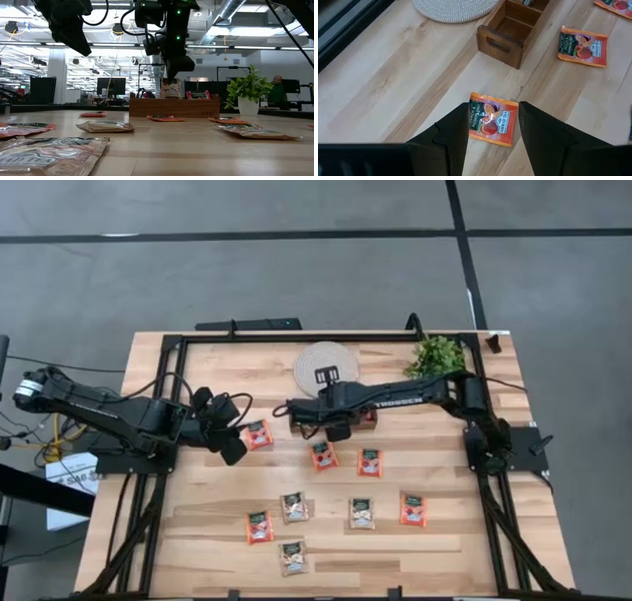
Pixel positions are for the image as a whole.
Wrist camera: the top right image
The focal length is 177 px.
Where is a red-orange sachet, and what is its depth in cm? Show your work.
Position in the image: (492, 118)
Edge pixels: (486, 140), (495, 98)
Apparent span = √((495 − 486)² + (140 − 98)²) = 43 px
Real span ≈ 6.3 cm
Distance from the camera = focal length × real span ÷ apparent span = 177 × 6.3 ÷ 43 = 25.9 cm
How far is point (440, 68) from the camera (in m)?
0.299
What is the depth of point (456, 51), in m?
0.309
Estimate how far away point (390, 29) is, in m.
0.339
